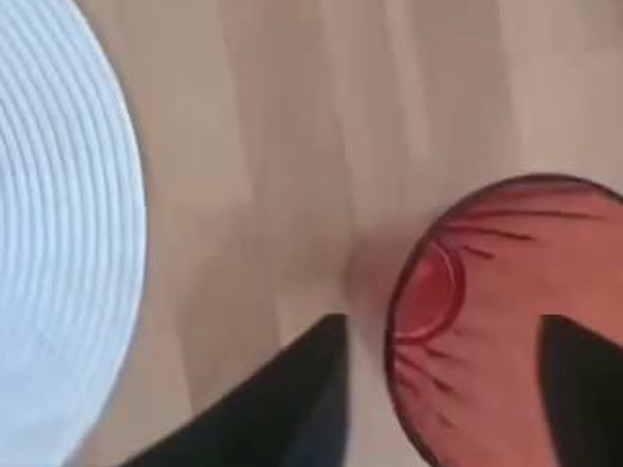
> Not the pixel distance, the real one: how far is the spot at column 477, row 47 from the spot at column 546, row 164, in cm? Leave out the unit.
7.7
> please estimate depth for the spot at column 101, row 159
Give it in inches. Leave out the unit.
12.3
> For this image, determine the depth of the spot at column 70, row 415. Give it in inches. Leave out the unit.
12.0
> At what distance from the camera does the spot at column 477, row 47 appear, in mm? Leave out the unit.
342
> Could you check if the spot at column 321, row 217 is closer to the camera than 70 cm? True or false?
true
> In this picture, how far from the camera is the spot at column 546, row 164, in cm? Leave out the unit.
34.6
